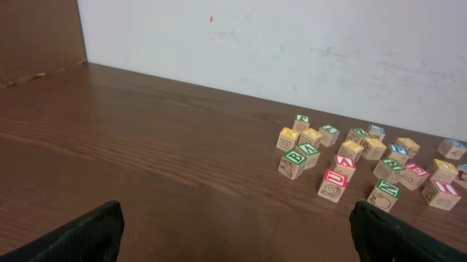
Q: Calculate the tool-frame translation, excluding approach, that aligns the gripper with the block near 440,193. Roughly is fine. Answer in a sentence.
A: In the gripper's own frame, pointing the fingers straight at the block near 440,193 calls for a shift of 30 cm right and 16 cm down.
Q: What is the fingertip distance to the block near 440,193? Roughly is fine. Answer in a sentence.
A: From the end effector fingertips to the block near 440,193 it is 40 cm.
